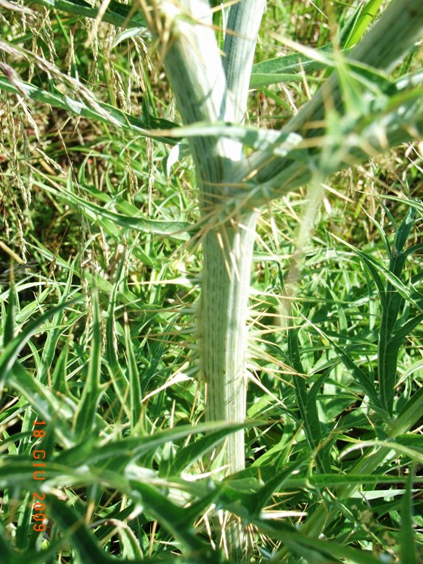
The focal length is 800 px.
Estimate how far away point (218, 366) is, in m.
0.45
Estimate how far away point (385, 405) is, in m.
0.51
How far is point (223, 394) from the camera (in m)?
0.46
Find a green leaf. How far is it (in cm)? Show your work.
Position in the image: (92, 380)
Opposite edges: (85, 436), (95, 290)
Size in pixels = sqrt((95 - 85)^2 + (436 - 290)^2) = 146 px
True size ≈ 6.7 cm
Depth = focal length * true size / size in pixels = 800 * 6.7 / 146 = 36.7 cm
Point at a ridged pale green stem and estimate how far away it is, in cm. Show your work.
Position in the image: (226, 325)
Opposite edges: (228, 221), (230, 469)
Size in pixels = sqrt((230 - 228)^2 + (469 - 221)^2) = 248 px
True size ≈ 13.5 cm
Depth = focal length * true size / size in pixels = 800 * 13.5 / 248 = 43.5 cm
